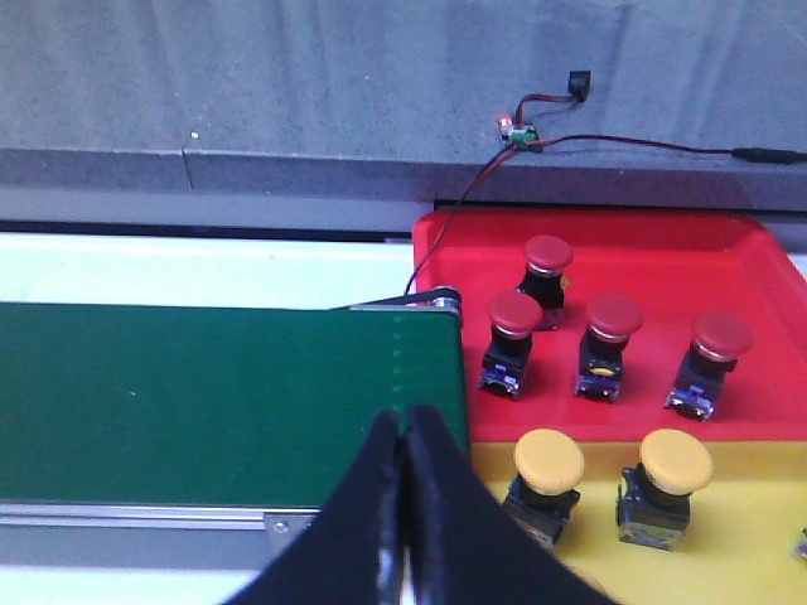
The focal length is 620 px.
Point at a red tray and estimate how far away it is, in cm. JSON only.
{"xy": [682, 264], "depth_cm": 57.9}
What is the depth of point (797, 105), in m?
0.62
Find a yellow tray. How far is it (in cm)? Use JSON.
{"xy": [733, 557], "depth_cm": 37.3}
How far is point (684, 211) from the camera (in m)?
0.58
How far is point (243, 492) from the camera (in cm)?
33.0
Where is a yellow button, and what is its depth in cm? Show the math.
Location: (547, 456)
Endpoints: (515, 461), (583, 461)
Size in pixels = 583 - 515 = 68 px
Real size ~ 3.6 cm
Depth = focal length * real size / size in pixels = 620 * 3.6 / 68 = 32.8 cm
